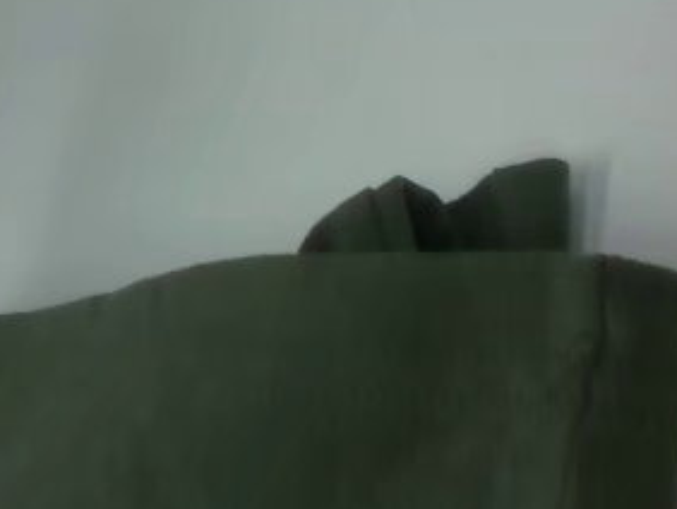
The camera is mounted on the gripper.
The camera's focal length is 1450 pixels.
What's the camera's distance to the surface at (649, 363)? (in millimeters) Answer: 209 mm
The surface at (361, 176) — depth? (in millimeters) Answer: 327 mm
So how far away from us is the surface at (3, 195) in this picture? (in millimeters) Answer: 460 mm
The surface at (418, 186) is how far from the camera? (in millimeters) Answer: 286 mm
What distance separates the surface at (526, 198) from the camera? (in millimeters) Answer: 264 mm
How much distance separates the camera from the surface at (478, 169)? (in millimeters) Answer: 300 mm
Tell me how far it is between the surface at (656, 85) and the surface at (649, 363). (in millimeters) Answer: 82 mm
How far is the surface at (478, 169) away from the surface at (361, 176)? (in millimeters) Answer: 36 mm
